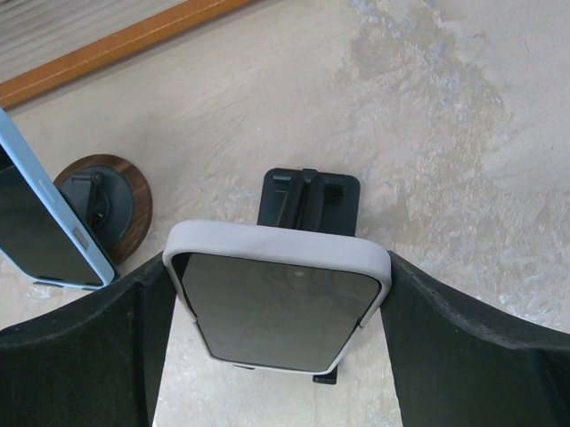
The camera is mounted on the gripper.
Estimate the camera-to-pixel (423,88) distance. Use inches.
11.3 inches
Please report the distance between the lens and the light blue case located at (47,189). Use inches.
8.3 inches
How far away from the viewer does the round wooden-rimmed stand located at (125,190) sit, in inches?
11.7 inches
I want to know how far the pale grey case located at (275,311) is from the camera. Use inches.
5.9 inches
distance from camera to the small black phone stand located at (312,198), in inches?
9.8 inches
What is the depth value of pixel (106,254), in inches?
10.5 inches
